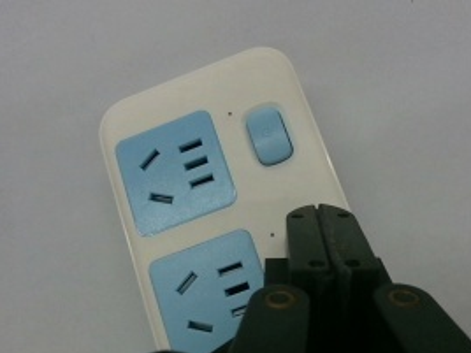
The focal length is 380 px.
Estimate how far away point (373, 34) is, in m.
0.156
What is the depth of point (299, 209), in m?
0.113
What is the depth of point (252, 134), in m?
0.120
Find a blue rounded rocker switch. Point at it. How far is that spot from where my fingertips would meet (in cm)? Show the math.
Where the fingertips would meet: at (319, 236), depth ≈ 11.4 cm
Blue rounded rocker switch: at (266, 130), depth ≈ 12.0 cm
Forward = object depth - fingertip depth = 12.0 - 11.4 = 0.6 cm
Right of the fingertips ≈ -1.6 cm
Down from the fingertips ≈ -3.3 cm
Straight-line distance = √(forward² + right² + down²) = √(0.6² + (-1.6)² + (-3.3)²) = 3.7 cm
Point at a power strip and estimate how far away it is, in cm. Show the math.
Pixel: (217, 162)
Edge pixels: (129, 241), (330, 161)
Apparent span = √((330 - 129)² + (241 - 161)²) = 216 px
Physical span ≈ 6.9 cm
Distance = focal length × physical span / apparent span = 380 × 6.9 / 216 = 12.1 cm
